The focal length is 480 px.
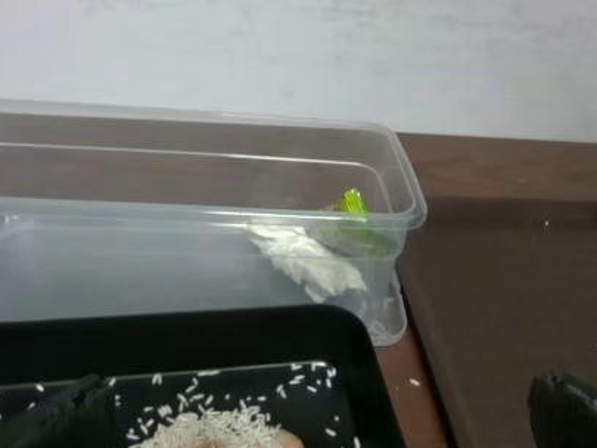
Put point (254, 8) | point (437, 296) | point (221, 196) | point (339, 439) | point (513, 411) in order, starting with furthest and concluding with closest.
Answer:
point (254, 8) > point (221, 196) > point (437, 296) > point (513, 411) > point (339, 439)

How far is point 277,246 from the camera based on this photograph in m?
0.266

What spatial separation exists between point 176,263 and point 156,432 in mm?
89

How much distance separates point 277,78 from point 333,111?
0.255 ft

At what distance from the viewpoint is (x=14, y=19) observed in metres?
0.516

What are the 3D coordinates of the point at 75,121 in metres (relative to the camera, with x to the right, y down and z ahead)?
(-0.160, -0.074, 0.353)

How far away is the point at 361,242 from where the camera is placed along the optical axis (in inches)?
10.57

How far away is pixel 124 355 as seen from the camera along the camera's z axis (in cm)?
27.0

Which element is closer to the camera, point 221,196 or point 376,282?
point 376,282

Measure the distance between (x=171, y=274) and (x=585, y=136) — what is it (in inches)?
22.98

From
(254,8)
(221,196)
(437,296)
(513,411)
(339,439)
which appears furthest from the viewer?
(254,8)

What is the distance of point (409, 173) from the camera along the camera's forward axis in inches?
11.60

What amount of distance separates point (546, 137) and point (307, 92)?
12.64 inches

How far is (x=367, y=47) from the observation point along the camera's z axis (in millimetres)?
544

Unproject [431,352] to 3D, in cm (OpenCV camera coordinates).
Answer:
(8.4, 8.2, 29.9)

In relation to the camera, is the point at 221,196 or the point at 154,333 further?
the point at 221,196

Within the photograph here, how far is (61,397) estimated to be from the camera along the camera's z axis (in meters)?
0.080

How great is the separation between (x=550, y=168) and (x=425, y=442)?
415 millimetres

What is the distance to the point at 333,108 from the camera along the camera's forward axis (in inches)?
22.90

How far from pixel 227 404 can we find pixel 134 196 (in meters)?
0.193

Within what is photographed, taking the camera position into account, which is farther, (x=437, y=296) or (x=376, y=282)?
(x=437, y=296)

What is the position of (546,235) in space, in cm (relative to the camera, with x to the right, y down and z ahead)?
(22.7, 1.0, 42.7)

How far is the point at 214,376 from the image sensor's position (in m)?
0.279
